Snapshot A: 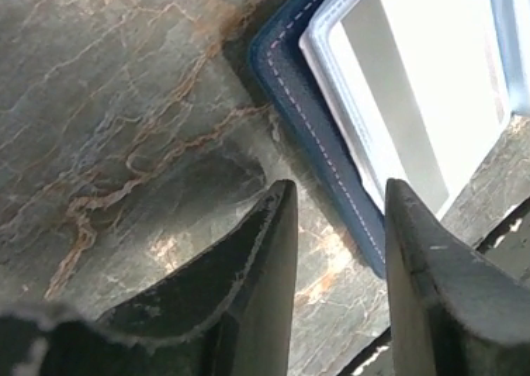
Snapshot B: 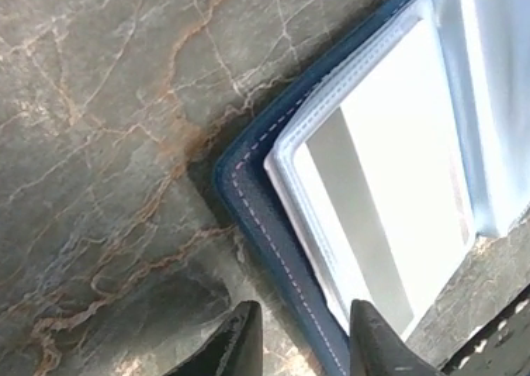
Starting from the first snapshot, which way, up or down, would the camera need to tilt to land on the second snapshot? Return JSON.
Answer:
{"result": "up"}
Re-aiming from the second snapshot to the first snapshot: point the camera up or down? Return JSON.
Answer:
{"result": "down"}
